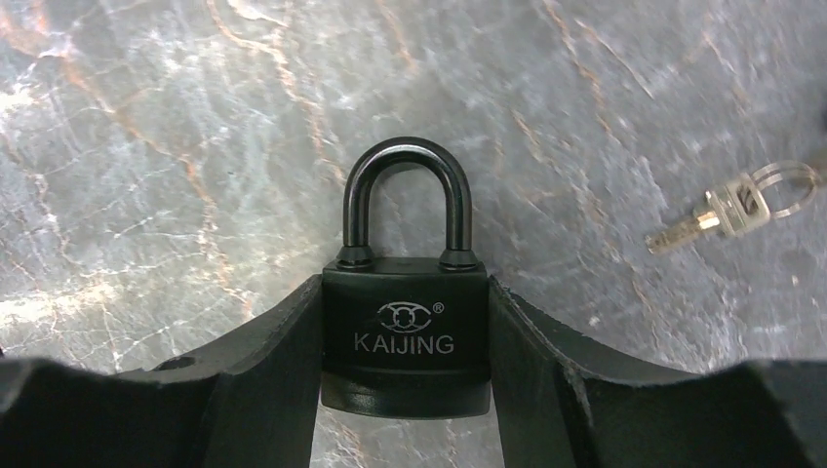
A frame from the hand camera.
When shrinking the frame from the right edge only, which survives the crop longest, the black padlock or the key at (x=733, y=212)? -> The black padlock.
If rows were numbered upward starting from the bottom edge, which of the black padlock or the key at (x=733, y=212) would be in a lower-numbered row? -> The black padlock.
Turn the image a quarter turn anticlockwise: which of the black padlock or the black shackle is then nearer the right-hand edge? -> The black padlock.
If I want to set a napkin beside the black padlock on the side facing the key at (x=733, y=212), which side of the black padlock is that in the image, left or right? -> Right.
